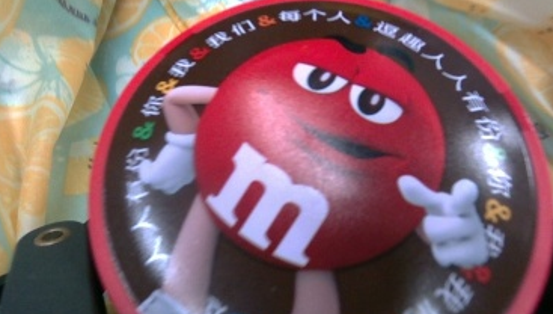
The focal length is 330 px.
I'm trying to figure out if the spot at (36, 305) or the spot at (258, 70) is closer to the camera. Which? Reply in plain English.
Of the two, the spot at (36, 305) and the spot at (258, 70), the one nearest the camera is the spot at (36, 305).
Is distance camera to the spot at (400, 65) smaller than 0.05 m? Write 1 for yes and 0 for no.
0
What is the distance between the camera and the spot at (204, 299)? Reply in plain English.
The spot at (204, 299) appears at a camera distance of 0.057 m.
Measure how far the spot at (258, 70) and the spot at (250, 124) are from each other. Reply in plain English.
The distance from the spot at (258, 70) to the spot at (250, 124) is 0.014 m.
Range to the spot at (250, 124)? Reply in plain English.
The camera is separated from the spot at (250, 124) by 0.069 m.
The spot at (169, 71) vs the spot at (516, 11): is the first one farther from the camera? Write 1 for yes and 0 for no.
0
